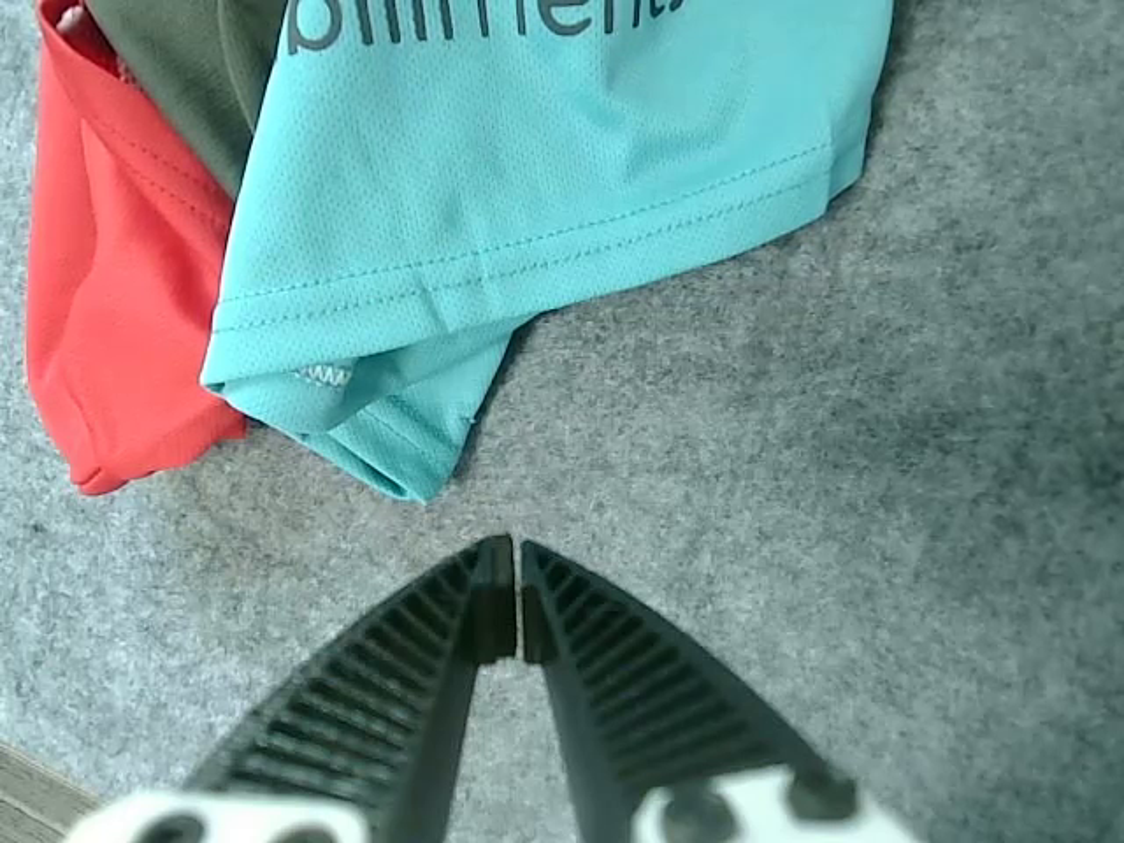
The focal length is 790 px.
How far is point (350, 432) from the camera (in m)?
0.20
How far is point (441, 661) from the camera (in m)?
0.10
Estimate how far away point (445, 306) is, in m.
0.17
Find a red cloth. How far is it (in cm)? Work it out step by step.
Position in the image: (130, 218)
Opposite edges: (116, 58), (140, 477)
Size in the image = sqrt((140 - 116)^2 + (477 - 58)^2) = 420 px
True size: about 10.1 cm
Distance from the camera = focal length * true size / size in the image = 790 * 10.1 / 420 = 19.0 cm
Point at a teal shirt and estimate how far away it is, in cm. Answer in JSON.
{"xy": [469, 167], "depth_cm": 16.7}
